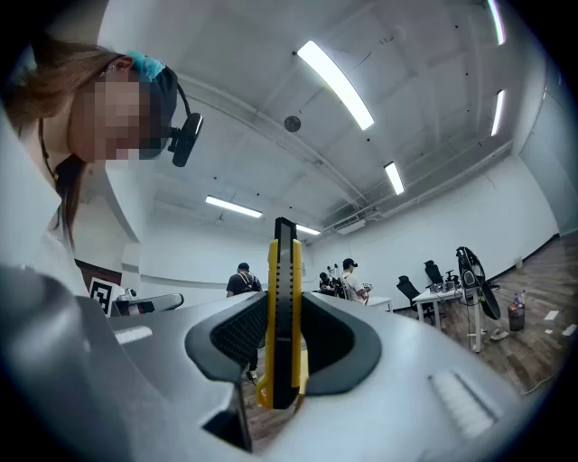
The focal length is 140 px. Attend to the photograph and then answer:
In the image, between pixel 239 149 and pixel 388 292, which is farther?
pixel 388 292

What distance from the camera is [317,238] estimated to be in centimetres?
517.8

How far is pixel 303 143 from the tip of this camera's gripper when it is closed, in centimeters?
242.5

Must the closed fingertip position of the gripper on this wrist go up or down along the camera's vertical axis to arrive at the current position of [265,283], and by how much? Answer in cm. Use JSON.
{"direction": "down", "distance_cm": 162.9}

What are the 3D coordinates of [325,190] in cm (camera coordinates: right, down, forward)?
(97.5, -88.5, 324.1)

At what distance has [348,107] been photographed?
1.110 meters

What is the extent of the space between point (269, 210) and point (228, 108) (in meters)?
2.542

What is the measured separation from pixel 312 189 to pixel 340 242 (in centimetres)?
226.5

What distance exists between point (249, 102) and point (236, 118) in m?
0.312

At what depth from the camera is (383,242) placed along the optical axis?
132.64 inches

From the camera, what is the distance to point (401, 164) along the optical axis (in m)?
2.617

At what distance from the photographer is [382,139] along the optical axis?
6.941 ft

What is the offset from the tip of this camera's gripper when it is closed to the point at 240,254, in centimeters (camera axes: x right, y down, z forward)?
(-125.2, 71.1, 353.1)

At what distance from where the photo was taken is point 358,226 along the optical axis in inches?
150.49

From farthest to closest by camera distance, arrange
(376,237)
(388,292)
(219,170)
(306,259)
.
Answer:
(306,259)
(376,237)
(388,292)
(219,170)

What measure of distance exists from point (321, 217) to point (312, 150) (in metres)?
2.483

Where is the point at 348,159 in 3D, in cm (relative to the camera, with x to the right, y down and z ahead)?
(130.0, -141.2, 254.6)

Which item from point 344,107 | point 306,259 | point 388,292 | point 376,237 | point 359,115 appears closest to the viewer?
point 359,115

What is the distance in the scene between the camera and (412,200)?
260.8 cm

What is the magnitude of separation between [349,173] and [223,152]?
2701mm

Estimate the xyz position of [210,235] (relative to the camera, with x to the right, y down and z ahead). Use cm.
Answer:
(-195.3, 22.2, 327.9)

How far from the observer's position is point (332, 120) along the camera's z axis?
1830 mm

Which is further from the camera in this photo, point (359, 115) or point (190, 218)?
point (190, 218)

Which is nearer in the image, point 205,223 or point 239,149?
point 239,149

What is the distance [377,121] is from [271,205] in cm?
294.4

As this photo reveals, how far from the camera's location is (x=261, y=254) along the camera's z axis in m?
4.053

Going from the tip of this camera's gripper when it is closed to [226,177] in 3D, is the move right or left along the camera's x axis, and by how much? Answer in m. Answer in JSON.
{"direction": "left", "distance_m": 1.193}
